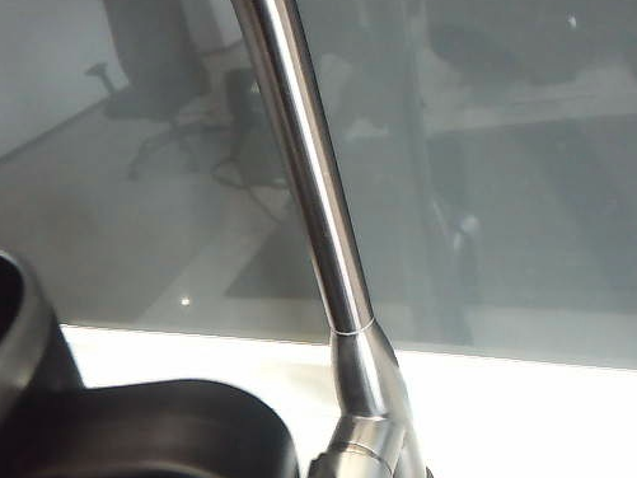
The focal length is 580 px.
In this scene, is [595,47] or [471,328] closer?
[595,47]

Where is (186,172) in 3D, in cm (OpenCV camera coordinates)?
(-8.6, -4.3, 38.2)

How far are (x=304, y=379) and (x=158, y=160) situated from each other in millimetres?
180

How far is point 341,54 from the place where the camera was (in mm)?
306

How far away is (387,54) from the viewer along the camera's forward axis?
0.980ft

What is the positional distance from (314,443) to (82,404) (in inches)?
13.35

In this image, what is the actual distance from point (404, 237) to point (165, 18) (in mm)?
183

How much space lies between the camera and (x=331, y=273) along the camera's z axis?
0.291 metres

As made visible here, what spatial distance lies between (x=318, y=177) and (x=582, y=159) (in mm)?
138

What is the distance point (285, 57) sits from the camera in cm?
24.1

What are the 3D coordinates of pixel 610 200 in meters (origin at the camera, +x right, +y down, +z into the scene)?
(0.153, -0.020, 0.296)

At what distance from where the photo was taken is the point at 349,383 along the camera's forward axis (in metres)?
0.318

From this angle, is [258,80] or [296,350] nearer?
[258,80]

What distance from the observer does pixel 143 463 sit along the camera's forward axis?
7.3cm

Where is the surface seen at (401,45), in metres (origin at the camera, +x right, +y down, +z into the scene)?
(0.042, -0.098, 0.294)

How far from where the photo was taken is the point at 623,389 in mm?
350

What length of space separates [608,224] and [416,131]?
114mm

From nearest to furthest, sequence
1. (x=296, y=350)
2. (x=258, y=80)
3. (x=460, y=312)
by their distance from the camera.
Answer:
(x=258, y=80) < (x=460, y=312) < (x=296, y=350)

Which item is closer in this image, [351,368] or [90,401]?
[90,401]

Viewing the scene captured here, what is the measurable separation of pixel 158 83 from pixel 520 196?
219mm

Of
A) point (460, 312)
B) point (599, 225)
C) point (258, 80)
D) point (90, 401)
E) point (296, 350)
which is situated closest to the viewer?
point (90, 401)

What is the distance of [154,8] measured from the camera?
32.8cm

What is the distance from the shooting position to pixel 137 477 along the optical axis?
0.238 ft
